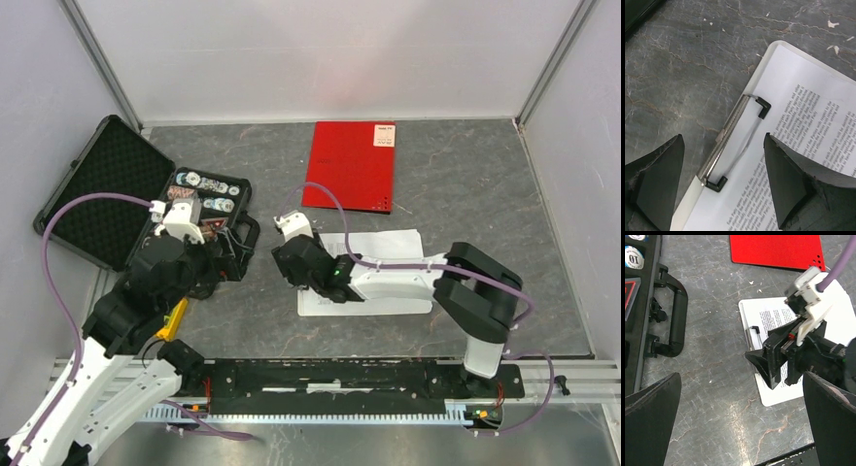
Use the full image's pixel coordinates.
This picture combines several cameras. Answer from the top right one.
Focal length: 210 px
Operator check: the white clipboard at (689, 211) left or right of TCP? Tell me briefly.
Easy: left.
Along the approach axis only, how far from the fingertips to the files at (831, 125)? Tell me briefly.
3.6 centimetres.
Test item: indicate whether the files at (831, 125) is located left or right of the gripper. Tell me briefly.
From what I can see, right.
